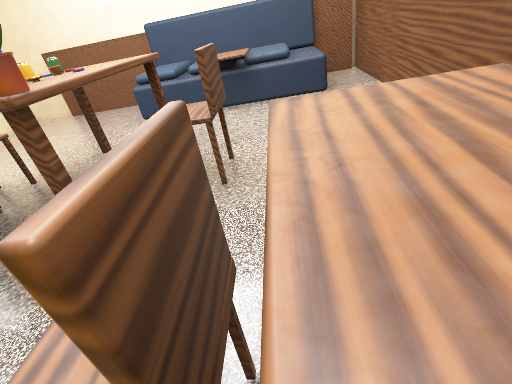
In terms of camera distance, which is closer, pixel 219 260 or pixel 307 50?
pixel 219 260

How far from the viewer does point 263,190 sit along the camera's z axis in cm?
167.0

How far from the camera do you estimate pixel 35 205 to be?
2.041 m

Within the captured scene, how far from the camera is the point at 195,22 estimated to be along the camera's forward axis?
3.968 m

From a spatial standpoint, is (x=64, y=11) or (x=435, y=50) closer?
(x=435, y=50)

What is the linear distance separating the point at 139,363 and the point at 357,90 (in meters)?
0.592

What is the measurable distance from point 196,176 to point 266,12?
4236 millimetres

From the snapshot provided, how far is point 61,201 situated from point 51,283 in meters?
0.053

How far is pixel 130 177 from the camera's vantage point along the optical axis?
0.249 m

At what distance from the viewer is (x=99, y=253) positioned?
199 mm

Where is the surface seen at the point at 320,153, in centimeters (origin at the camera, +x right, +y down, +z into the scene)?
(8.4, -5.0, 36.4)

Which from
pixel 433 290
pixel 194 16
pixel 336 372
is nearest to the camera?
pixel 336 372

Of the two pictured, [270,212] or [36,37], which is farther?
[36,37]

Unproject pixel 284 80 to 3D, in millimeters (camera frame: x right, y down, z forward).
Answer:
(339, -1327, 3324)

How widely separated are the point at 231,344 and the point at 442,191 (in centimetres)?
84.5

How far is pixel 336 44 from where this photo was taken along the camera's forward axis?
162.08 inches

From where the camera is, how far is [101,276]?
0.652ft

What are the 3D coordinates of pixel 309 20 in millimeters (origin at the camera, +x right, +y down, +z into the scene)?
(745, -2389, 3890)

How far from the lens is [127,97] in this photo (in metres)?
4.673

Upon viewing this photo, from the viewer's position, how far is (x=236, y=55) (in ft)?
10.165

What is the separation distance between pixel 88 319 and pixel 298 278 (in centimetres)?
14.4

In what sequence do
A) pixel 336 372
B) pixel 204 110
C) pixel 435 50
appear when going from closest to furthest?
pixel 336 372
pixel 204 110
pixel 435 50

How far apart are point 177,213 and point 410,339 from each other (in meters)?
0.265
